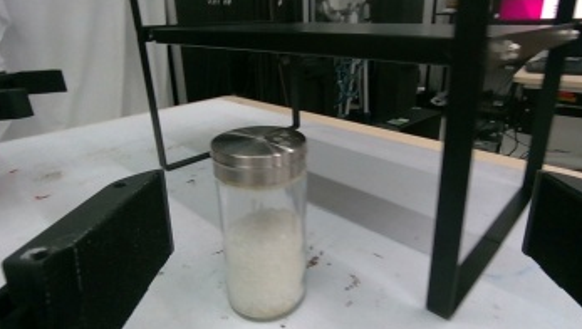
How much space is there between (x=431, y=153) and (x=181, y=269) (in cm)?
31.2

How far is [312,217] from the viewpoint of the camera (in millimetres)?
307

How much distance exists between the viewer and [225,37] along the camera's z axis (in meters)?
0.279

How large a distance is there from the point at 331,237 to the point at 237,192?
0.410 feet

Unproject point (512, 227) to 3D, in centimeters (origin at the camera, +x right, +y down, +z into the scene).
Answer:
(17.5, 5.0, 27.7)

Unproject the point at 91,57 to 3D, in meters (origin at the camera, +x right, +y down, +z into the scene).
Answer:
(-0.899, -0.482, 1.691)

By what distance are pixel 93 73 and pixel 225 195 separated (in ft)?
5.933

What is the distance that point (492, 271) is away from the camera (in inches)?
9.21

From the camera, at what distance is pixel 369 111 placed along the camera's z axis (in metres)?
2.631

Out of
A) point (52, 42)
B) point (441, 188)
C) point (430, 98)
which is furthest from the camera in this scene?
point (430, 98)

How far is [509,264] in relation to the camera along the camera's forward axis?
0.239 m

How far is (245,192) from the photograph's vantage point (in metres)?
0.174

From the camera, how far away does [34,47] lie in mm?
1567

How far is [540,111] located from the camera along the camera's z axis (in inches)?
12.10

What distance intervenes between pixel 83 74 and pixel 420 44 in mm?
1850

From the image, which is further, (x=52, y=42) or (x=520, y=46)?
(x=52, y=42)

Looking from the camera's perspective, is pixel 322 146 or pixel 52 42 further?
pixel 52 42

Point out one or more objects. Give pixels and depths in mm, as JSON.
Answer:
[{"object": "jar", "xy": [262, 219], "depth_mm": 180}, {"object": "steel cap", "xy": [257, 146], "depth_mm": 177}]
